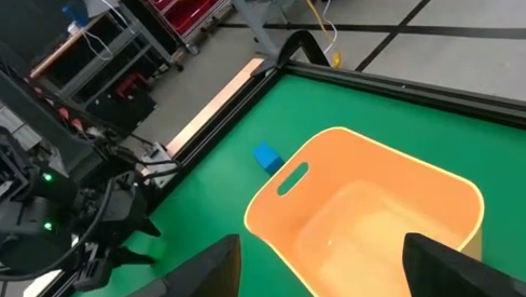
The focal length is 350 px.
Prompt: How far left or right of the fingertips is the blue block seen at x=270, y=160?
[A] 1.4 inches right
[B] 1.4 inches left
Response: B

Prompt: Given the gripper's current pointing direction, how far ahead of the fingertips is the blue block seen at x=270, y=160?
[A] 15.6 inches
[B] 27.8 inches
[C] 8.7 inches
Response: A

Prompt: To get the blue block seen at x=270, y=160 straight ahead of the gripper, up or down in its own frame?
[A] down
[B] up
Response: A

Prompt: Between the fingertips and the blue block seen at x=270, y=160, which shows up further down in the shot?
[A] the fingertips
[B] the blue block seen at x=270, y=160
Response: A

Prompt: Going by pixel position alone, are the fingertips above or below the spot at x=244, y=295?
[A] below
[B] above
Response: B

